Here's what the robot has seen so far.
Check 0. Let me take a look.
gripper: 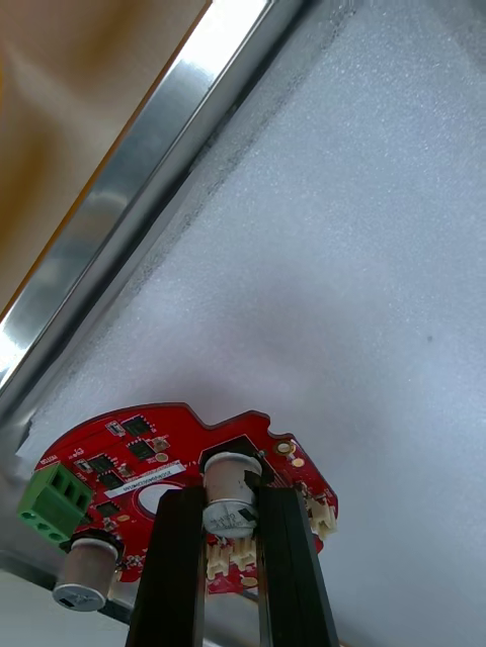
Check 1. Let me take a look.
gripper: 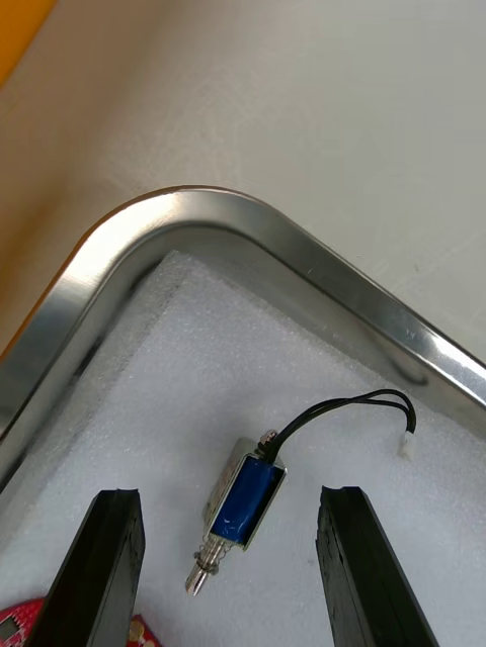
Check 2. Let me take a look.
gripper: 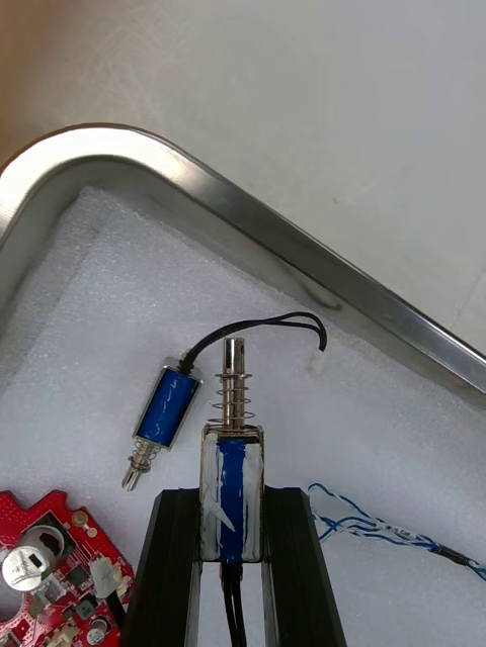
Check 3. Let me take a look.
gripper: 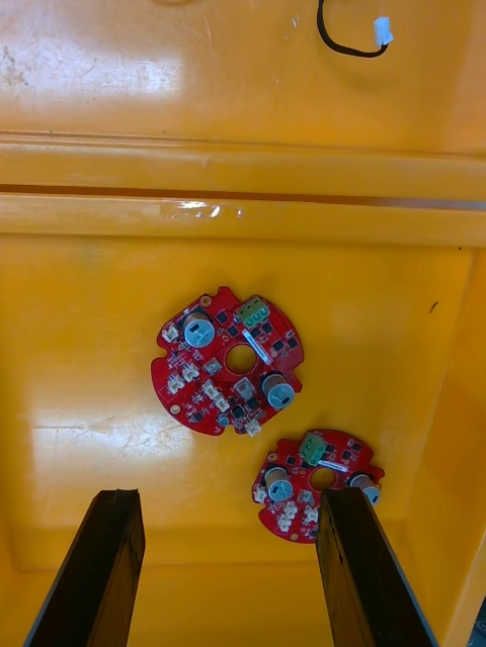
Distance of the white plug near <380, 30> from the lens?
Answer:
0.15 meters
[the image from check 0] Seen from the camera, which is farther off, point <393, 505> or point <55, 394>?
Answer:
Point <393, 505>
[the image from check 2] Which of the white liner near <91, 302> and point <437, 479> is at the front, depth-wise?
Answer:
The white liner near <91, 302>
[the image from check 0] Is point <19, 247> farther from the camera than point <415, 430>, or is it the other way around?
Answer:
Point <415, 430>
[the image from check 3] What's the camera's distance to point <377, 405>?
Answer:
0.27 meters
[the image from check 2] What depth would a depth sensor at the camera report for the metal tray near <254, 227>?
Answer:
0.13 meters
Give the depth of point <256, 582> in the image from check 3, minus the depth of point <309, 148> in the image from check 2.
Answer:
0.15 meters
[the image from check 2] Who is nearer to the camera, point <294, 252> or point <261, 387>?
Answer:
Point <294, 252>
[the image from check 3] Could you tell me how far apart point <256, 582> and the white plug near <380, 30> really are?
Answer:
0.36 meters
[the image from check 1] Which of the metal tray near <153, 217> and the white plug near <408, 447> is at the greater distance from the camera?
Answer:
The white plug
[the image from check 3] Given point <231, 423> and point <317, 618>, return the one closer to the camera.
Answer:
Point <231, 423>
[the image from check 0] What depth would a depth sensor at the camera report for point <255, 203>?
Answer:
0.13 meters
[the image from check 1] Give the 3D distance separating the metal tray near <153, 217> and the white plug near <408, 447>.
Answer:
0.12 meters
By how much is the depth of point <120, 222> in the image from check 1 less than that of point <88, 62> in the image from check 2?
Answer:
0.04 meters
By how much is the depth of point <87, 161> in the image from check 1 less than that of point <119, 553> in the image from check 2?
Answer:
0.02 meters
